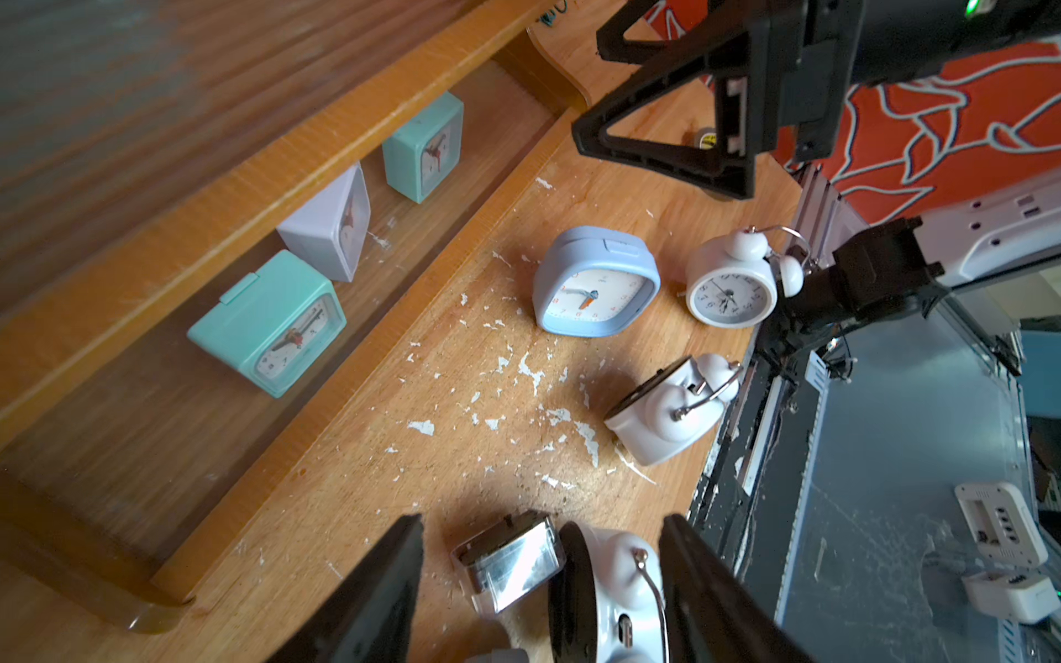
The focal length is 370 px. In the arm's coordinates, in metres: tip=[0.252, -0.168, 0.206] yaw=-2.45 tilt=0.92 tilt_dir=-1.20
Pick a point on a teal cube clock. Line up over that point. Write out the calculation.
Teal cube clock: pixel (270, 325)
Going straight down, the gripper lands at: (433, 499)
Gap right in the image ~ -0.098 m
Gap up in the image ~ 0.078 m
Image right, in the arm's axes = (cos(yaw), sin(yaw)) = (cos(-2.45), sin(-2.45)) = (-0.770, -0.638)
Image up, in the arm's axes = (-sin(yaw), cos(yaw)) = (0.638, -0.770)
Move = gap right * image right + gap up * image up = -0.098 * (-0.770, -0.638) + 0.078 * (0.638, -0.770) = (0.125, 0.002) m
Goal = tip + move = (0.252, -0.168) + (0.125, 0.002) = (0.377, -0.166) m
Length of the move = sqrt(0.125**2 + 0.002**2) = 0.125 m
Lined up already (within 0.02 m)? 0.125 >= 0.02, so no
